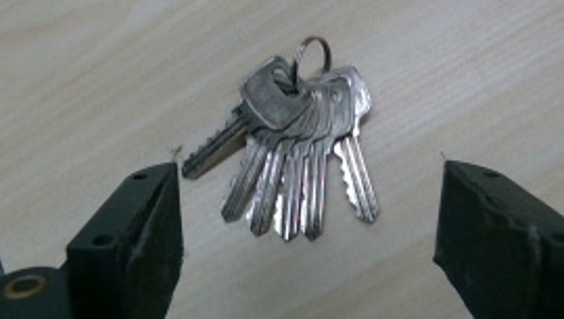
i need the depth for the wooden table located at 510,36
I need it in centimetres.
Around 15.6 centimetres
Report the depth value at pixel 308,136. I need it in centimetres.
Around 15.0 centimetres
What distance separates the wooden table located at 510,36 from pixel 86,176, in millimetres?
Around 155 millimetres
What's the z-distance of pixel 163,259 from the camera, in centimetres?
Around 8.7 centimetres
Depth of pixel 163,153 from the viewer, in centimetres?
Around 15.7 centimetres
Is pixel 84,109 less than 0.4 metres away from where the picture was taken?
Yes
